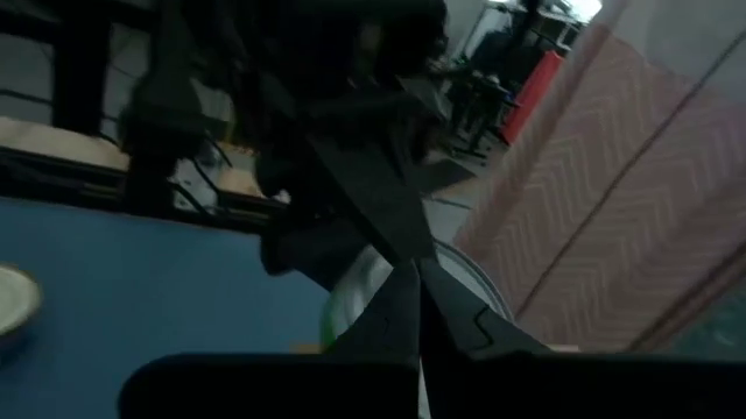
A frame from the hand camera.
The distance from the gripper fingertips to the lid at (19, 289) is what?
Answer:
Approximately 13.9 in.
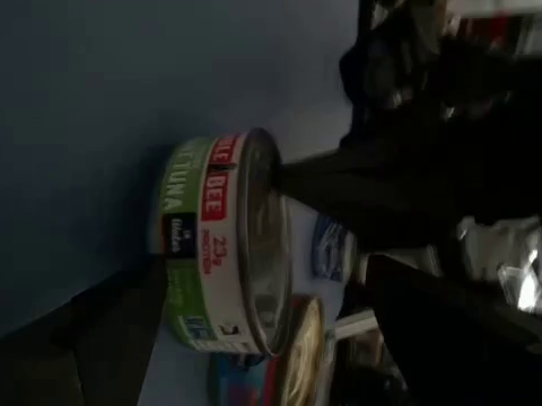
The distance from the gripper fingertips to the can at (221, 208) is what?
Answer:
Approximately 1.0 in.
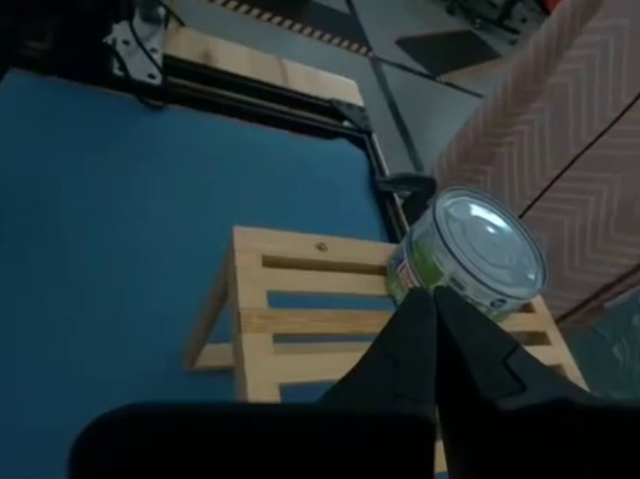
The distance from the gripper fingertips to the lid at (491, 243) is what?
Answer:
Approximately 7.1 in.
